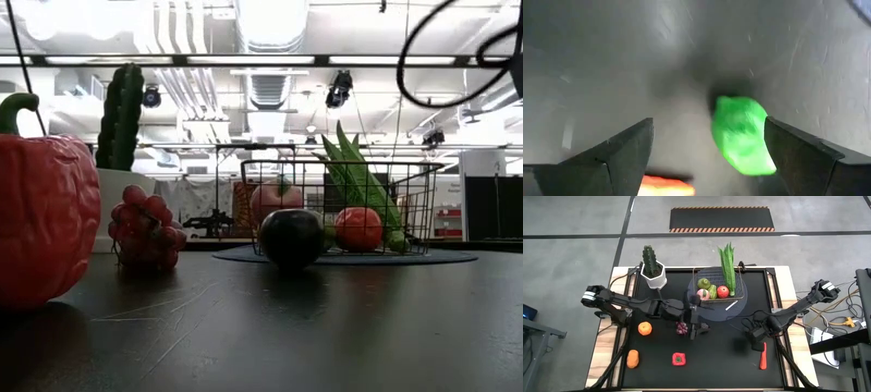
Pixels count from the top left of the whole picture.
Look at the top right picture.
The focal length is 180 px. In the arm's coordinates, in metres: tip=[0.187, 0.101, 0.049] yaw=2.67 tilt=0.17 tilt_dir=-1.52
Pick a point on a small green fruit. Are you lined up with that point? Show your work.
Small green fruit: at (741, 142)
Going straight down, the gripper lands at: (712, 103)
Error right in the picture ≈ 0.023 m
Error up in the picture ≈ -0.020 m
Picture right, in the arm's axes = (cos(yaw), sin(yaw)) = (cos(2.67), sin(2.67)) = (-0.891, 0.454)
Picture up, in the arm's axes = (-sin(yaw), cos(yaw)) = (-0.454, -0.891)
Move = error right * picture right + error up * picture up = 0.023 * (-0.891, 0.454) + (-0.020) * (-0.454, -0.891) = (-0.011, 0.028) m
Target = tip + move = (0.187, 0.101) + (-0.011, 0.028) = (0.176, 0.129) m
Distance to move = sqrt((-0.011)^2 + 0.028^2) = 0.030 m
Lined up (within 0.02 m)? 0.030 >= 0.02, so no
